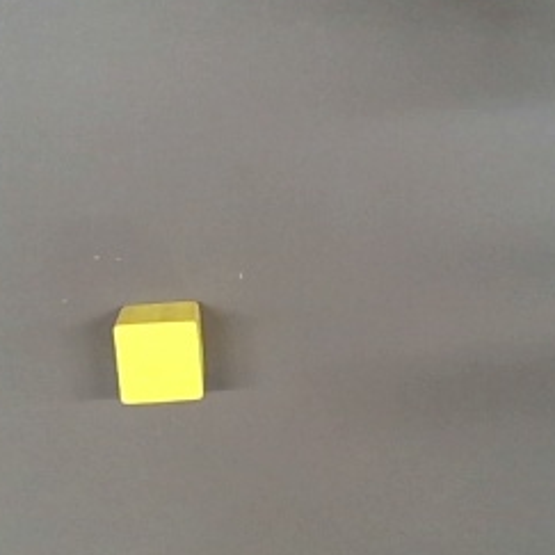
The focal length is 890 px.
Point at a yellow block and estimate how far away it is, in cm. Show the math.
Position in the image: (158, 336)
Edge pixels: (156, 305), (162, 403)
Size in pixels = √((162 − 156)² + (403 − 305)²) = 98 px
Real size ≈ 5.9 cm
Depth = focal length × real size / size in pixels = 890 × 5.9 / 98 = 53.6 cm
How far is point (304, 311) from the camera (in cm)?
56.7
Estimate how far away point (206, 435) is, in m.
0.583
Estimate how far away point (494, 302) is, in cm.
56.7
